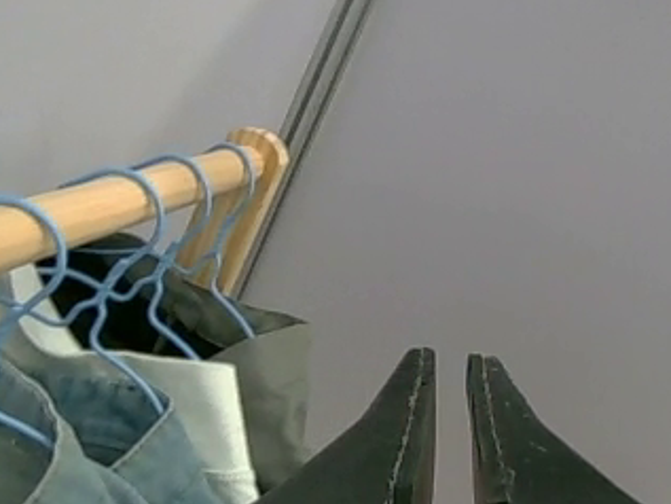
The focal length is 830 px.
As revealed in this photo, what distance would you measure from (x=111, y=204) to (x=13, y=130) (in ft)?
0.90

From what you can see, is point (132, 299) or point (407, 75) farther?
point (407, 75)

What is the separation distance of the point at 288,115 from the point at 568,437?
0.48m

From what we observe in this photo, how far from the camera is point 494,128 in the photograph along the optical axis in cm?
88.0

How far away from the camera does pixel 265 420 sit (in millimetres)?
571

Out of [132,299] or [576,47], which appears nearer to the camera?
[132,299]

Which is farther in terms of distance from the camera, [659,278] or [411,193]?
[411,193]

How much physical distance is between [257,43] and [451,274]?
0.32 m

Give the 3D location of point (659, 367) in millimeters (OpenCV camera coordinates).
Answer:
(336, 120, 818)

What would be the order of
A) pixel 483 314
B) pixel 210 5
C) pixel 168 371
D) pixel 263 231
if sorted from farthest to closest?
pixel 263 231
pixel 483 314
pixel 210 5
pixel 168 371

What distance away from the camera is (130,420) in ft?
1.70

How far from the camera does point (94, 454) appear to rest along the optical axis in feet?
1.63

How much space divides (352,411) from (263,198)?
454 millimetres

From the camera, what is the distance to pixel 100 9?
2.209 feet

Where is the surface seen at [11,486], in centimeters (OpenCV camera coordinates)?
(-16.5, 12.1, 45.6)

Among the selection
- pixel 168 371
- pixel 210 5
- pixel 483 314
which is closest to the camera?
pixel 168 371

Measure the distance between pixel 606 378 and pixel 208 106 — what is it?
0.50 metres

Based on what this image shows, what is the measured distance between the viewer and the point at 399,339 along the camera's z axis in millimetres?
962

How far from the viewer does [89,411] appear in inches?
20.57

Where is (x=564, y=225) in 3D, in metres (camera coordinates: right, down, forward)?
(0.243, -0.028, 0.853)

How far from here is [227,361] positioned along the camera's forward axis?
1.896 ft

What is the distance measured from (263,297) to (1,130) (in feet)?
1.45

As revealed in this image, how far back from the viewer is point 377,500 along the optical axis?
0.259 feet
